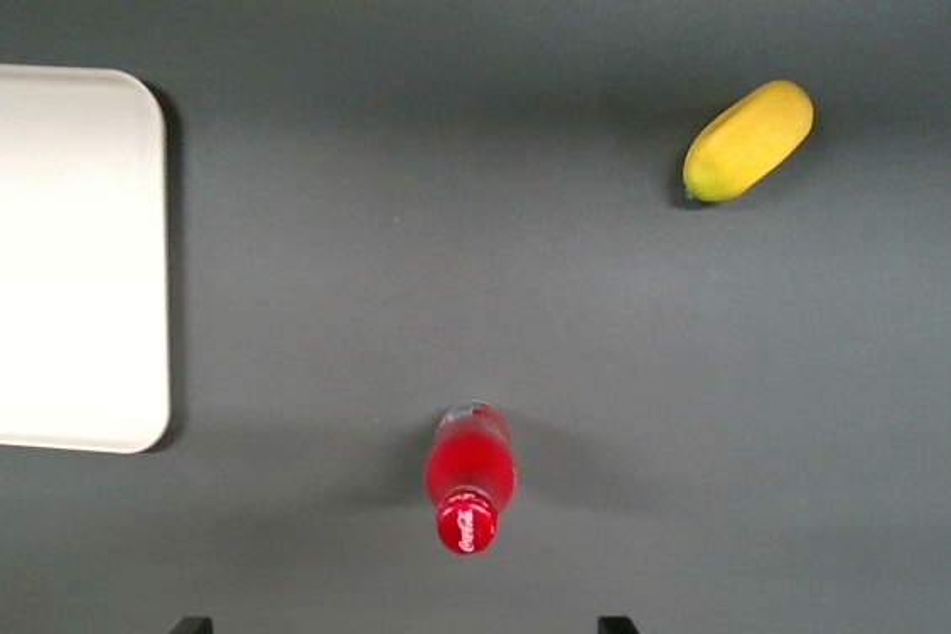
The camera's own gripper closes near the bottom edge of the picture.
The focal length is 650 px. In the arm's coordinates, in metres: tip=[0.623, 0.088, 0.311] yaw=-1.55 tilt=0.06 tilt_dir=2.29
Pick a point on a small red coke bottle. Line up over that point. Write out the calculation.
Small red coke bottle: pixel (471, 462)
Where the gripper would land: (444, 420)
Offset right in the picture ≈ 0.017 m
Offset up in the picture ≈ -0.006 m
Picture right, in the arm's axes = (cos(yaw), sin(yaw)) = (cos(-1.55), sin(-1.55)) = (0.021, -1.000)
Picture up, in the arm's axes = (-sin(yaw), cos(yaw)) = (1.000, 0.021)
Move = offset right * picture right + offset up * picture up = 0.017 * (0.021, -1.000) + (-0.006) * (1.000, 0.021) = (-0.006, -0.017) m
Target = tip + move = (0.623, 0.088) + (-0.006, -0.017) = (0.617, 0.071) m
Length of the move = sqrt((-0.006)^2 + (-0.017)^2) = 0.018 m
Already lined up (within 0.02 m)? 0.018 < 0.02, so yes
